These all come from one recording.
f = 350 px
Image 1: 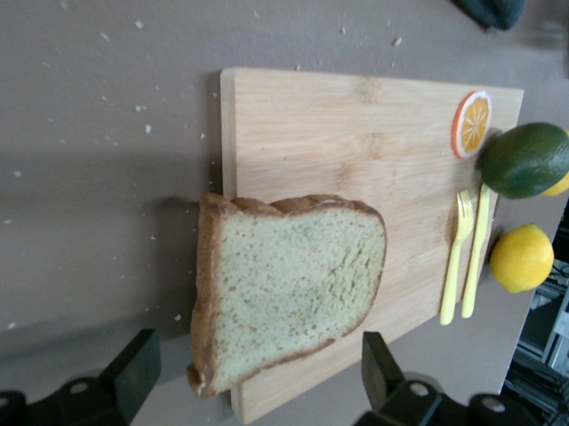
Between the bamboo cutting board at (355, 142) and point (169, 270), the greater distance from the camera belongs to the bamboo cutting board at (355, 142).
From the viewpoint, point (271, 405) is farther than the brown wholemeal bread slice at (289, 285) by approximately 2 inches.
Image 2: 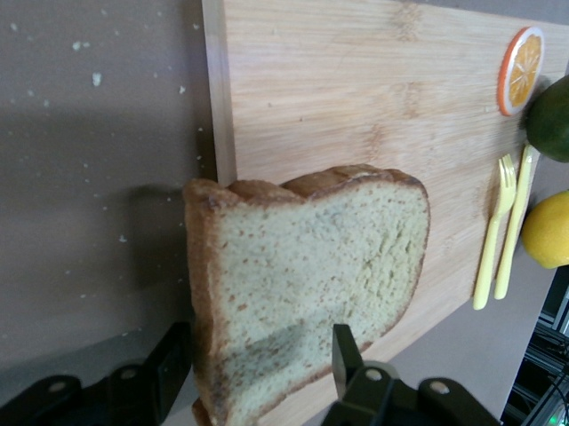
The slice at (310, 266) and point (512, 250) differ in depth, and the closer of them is the slice at (310, 266).
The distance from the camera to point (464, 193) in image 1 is 13 inches.
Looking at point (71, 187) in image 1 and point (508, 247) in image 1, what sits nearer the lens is point (71, 187) in image 1.
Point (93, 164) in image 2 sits 5 inches from the camera.
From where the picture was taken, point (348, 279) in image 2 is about 6 inches away.
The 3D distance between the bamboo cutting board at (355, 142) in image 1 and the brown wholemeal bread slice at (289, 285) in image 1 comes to 4 inches.
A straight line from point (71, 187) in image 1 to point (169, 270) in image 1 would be 3 inches long.
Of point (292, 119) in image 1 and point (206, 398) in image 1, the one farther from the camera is point (206, 398) in image 1.
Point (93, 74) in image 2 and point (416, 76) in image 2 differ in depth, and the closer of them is point (93, 74) in image 2.
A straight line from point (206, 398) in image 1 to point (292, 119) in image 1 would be 8 inches long.
